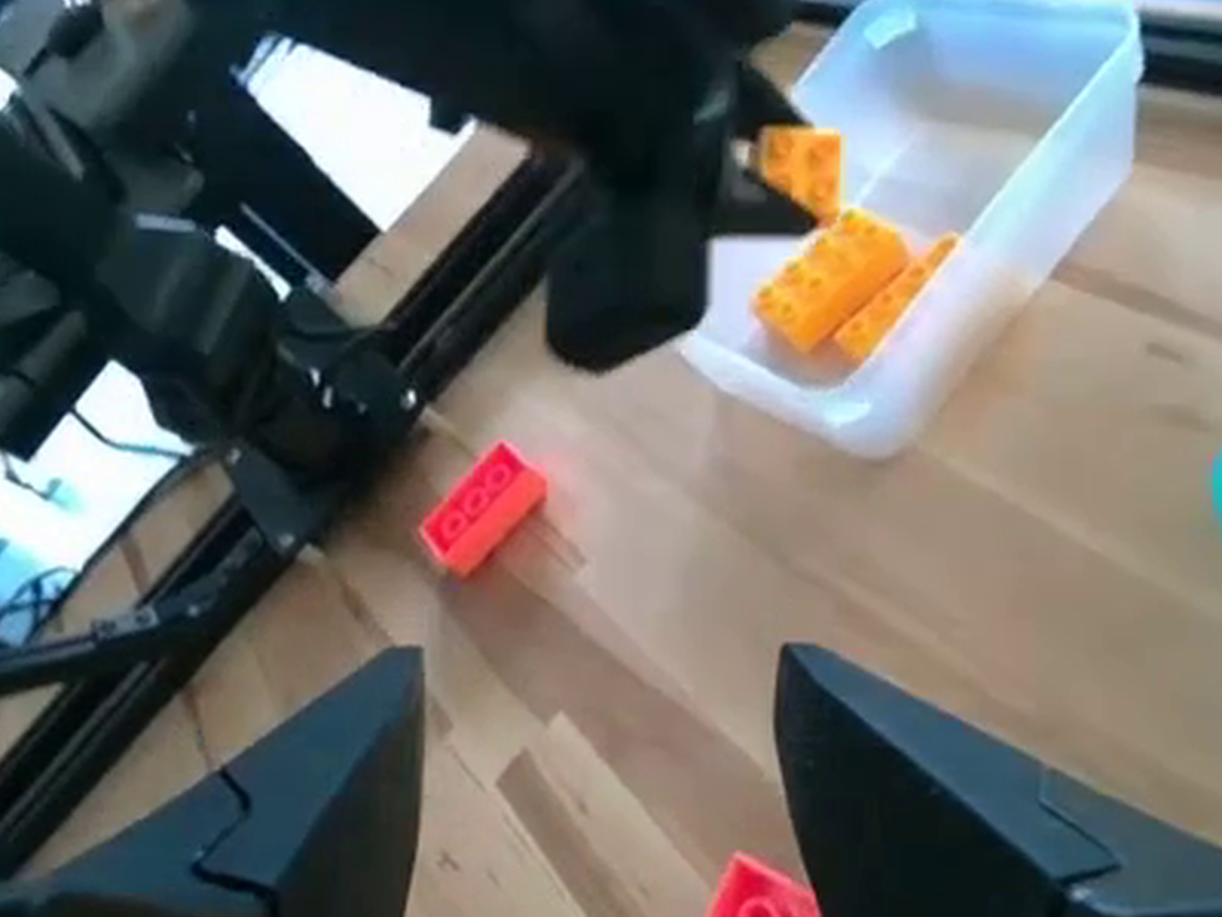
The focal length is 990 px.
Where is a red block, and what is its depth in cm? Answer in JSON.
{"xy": [493, 496], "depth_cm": 49.7}
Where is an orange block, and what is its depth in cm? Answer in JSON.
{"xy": [798, 151], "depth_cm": 37.0}
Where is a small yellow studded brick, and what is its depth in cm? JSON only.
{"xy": [853, 258], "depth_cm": 43.6}
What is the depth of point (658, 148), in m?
0.317
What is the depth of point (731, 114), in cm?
36.7
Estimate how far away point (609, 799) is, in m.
0.402
